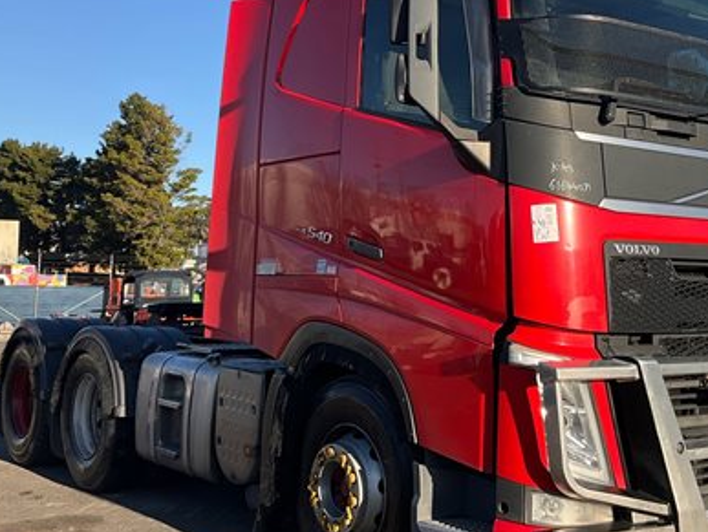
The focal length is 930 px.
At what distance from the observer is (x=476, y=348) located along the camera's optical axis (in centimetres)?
410

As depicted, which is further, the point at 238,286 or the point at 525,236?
the point at 238,286

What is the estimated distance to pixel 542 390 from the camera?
3762 millimetres

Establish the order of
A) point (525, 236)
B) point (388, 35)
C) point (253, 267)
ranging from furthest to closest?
point (253, 267) > point (388, 35) > point (525, 236)

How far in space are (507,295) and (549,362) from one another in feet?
1.28

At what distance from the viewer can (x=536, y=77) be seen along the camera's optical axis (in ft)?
13.1

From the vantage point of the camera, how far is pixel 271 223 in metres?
5.76

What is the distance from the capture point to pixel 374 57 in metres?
4.95

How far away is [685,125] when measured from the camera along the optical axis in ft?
14.0

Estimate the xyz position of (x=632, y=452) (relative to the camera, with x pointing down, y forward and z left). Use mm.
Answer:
(800, 3981, -1192)

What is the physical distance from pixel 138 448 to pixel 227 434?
1341 mm

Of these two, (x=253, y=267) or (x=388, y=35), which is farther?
(x=253, y=267)

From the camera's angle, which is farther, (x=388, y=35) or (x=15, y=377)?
(x=15, y=377)

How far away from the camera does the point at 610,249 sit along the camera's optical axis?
158 inches

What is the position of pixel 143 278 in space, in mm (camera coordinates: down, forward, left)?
(133, 11247, 2439)

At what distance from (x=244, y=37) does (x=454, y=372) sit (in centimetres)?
316

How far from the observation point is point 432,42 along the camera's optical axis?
415 cm

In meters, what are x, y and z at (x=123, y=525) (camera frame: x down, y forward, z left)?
(1.73, 6.60, 1.53)

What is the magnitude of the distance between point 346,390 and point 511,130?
1.73m

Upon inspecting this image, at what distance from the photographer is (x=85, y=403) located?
25.9 ft

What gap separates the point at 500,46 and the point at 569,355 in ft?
4.58

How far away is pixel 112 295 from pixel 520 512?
601 inches

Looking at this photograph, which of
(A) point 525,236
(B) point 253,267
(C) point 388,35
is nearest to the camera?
(A) point 525,236
